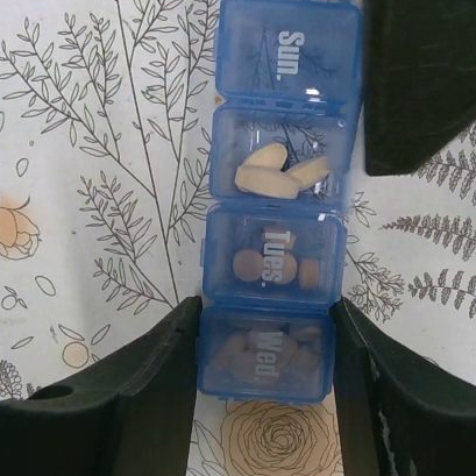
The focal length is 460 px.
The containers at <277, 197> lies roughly 4 centimetres from the fingertips.
